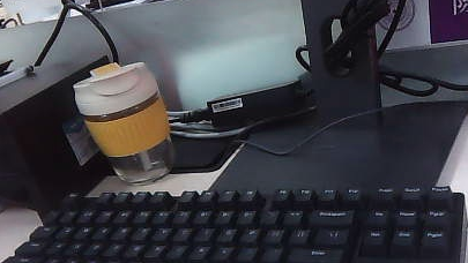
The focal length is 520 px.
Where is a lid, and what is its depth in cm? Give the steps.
Position in the image: (114, 88)
Edges: (75, 100), (152, 75)
Size in the image = √((152 - 75)² + (100 - 75)²) = 81 px
Real size ≈ 8.2 cm
Depth = focal length × real size / size in the image = 520 × 8.2 / 81 = 52.6 cm
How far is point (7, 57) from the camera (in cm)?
75.0
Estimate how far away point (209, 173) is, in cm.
58.0
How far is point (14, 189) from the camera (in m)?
0.554
